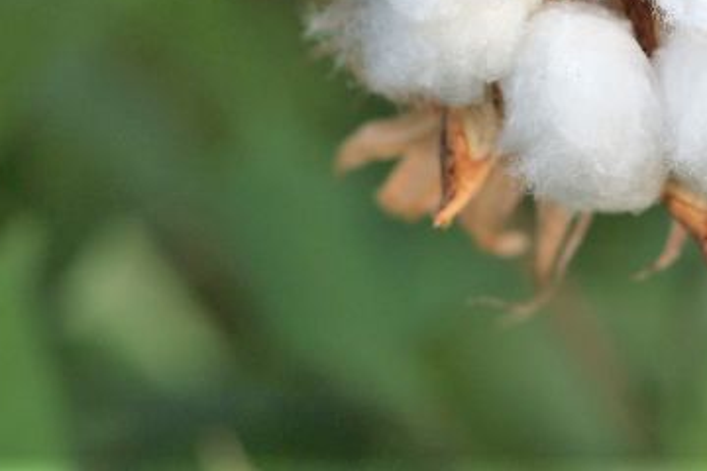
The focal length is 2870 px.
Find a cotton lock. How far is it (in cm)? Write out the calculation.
Pixel: (584, 112)
Endpoints: (558, 2), (605, 209)
Size in the image = √((605 - 558)² + (209 - 2)²) = 212 px
True size ≈ 2.5 cm
Depth = focal length · true size / size in the image = 2870 · 2.5 / 212 = 33.8 cm
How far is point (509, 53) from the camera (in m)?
0.34
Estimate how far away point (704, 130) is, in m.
0.33
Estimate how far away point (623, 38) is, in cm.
33.9
